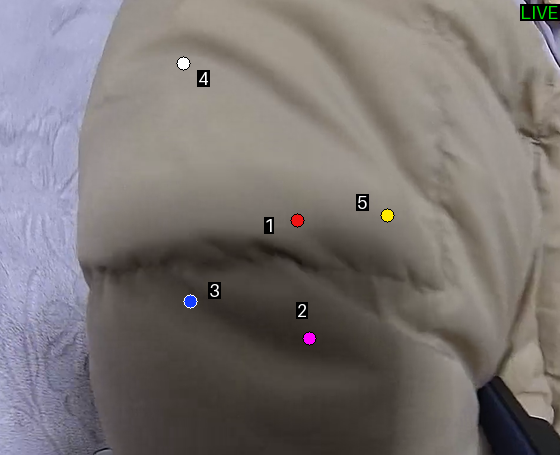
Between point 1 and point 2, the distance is 21 millimeters.
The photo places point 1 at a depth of 63 millimeters.
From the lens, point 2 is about 62 millimeters away.
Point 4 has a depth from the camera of 72 millimeters.
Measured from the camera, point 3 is 60 millimeters away.
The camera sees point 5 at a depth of 68 millimeters.
